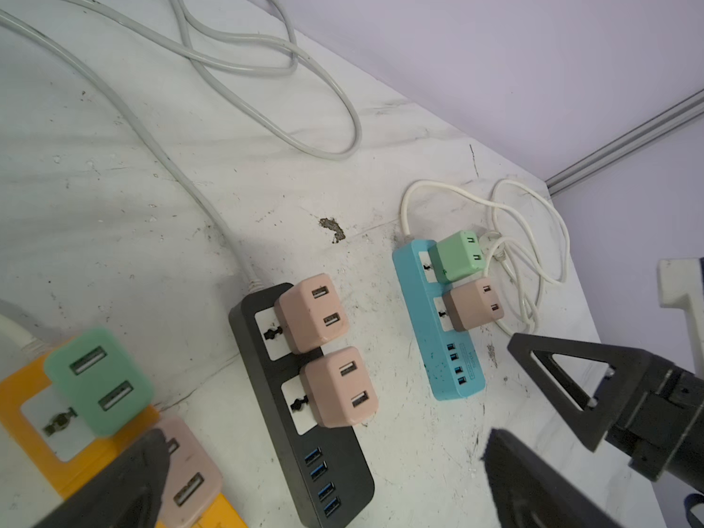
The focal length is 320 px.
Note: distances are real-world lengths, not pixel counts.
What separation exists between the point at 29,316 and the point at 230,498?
0.161m

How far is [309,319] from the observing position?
199mm

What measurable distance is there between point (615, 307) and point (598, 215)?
188 mm

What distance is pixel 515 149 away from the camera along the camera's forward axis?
699 mm

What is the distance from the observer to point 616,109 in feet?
2.090

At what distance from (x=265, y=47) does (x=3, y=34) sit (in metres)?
0.234

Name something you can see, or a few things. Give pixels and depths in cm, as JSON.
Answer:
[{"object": "black strip", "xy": [352, 478], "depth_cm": 22.3}, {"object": "orange strip", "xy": [3, 400], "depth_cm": 13.6}]

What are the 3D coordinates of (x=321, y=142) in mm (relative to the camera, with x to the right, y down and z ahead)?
(-38, -133, 375)

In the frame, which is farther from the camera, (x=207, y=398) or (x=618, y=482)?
(x=618, y=482)

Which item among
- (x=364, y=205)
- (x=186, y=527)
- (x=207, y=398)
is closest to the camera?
(x=186, y=527)

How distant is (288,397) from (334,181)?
0.231m

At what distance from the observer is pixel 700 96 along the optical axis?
0.611 m

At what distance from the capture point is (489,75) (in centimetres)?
54.8

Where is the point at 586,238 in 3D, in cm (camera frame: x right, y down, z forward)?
(51.7, -5.2, 74.1)

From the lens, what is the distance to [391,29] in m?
0.469

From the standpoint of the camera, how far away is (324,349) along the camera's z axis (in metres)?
0.280

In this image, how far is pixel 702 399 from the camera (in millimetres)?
195

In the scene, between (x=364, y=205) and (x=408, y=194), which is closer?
(x=364, y=205)
